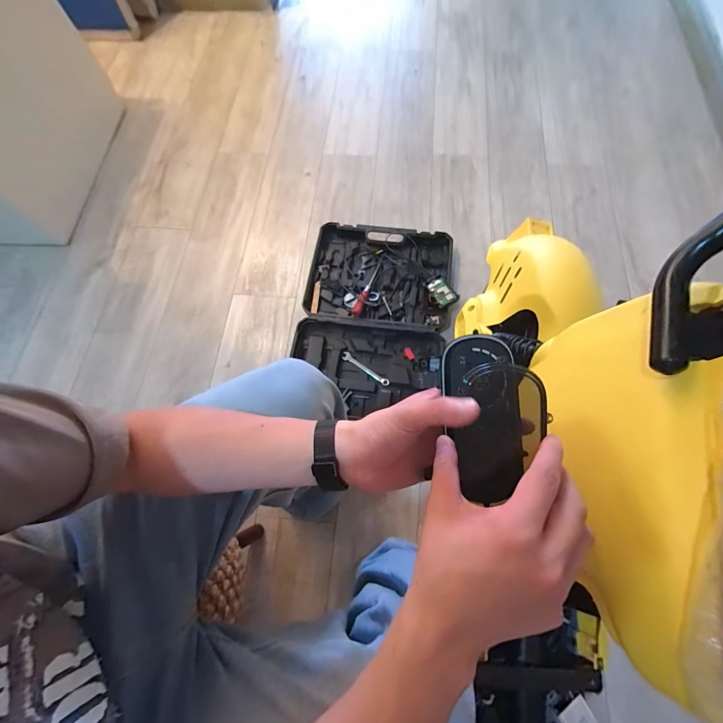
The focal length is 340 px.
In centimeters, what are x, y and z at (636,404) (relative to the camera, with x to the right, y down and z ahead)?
(25.1, 3.9, 30.4)

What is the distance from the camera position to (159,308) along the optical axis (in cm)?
107.1

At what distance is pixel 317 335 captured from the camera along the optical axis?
959mm

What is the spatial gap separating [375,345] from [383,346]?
0.078ft

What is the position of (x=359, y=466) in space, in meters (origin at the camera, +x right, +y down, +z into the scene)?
(-0.001, 0.091, 0.292)

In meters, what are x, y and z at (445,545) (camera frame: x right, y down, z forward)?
(0.057, 0.125, 0.228)

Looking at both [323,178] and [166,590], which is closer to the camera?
[166,590]

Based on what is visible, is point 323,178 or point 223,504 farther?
point 323,178

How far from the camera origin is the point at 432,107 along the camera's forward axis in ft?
4.105

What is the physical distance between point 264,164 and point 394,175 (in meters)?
0.476

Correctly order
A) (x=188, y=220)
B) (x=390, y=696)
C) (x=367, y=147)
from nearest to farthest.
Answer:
(x=390, y=696) → (x=188, y=220) → (x=367, y=147)

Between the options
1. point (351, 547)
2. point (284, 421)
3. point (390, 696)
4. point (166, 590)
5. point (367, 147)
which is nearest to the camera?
point (390, 696)

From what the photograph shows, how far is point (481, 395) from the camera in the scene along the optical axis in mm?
303

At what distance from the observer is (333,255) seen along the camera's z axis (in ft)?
3.408

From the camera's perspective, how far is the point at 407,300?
0.981m

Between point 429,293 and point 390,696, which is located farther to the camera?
point 429,293

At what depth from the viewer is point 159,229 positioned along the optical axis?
44.21 inches

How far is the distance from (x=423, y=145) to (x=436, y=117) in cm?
14.8

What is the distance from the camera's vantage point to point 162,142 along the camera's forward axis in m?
1.262

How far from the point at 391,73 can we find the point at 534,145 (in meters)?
0.617

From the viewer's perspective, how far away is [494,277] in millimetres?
735

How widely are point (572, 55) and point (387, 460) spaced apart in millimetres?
1813

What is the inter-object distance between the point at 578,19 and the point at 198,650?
2.218 m
